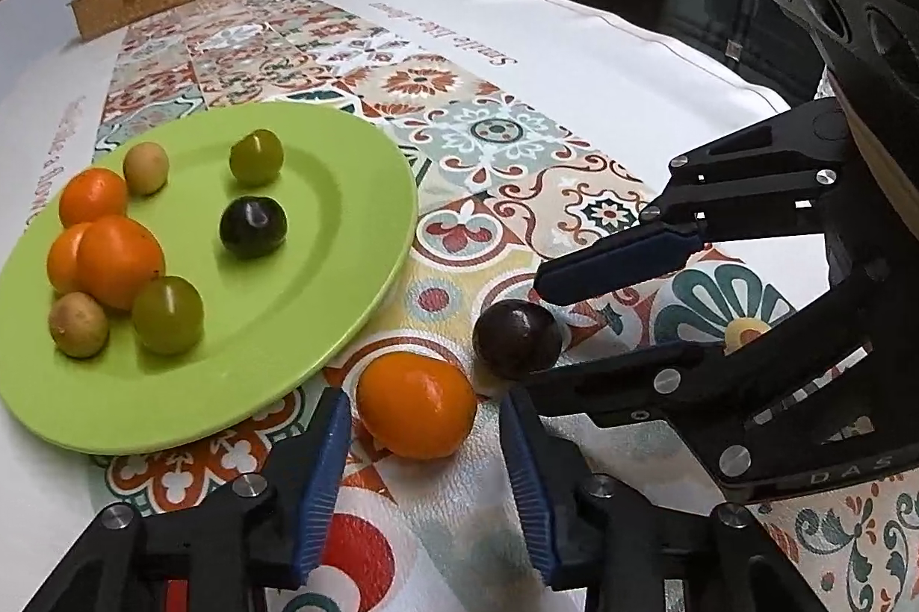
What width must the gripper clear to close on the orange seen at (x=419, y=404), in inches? about 1.3 in
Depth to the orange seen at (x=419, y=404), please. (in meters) about 0.120 m
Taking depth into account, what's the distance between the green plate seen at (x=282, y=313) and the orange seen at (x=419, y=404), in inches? about 2.6 in
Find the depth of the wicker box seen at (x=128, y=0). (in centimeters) about 62.0 cm
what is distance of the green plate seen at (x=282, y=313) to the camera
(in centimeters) about 15.9 cm
